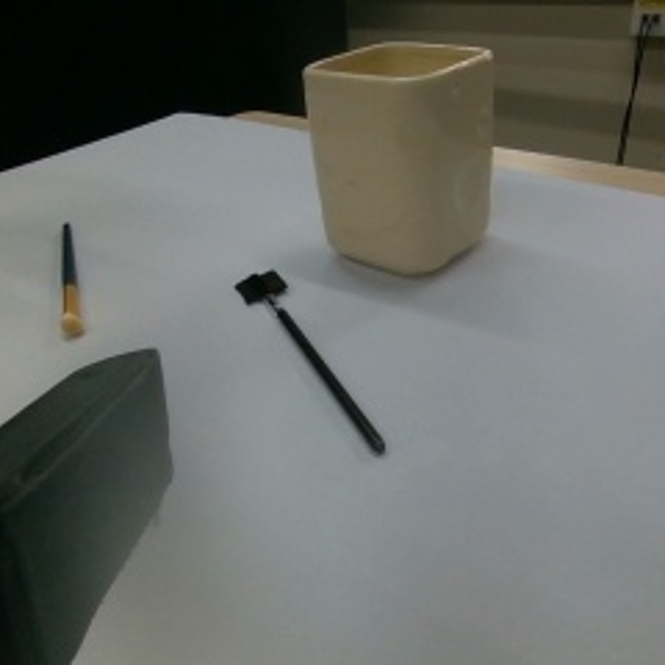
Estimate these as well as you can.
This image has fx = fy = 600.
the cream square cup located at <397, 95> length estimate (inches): 5.4
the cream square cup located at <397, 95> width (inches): 3.9
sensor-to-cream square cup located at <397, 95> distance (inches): 11.1
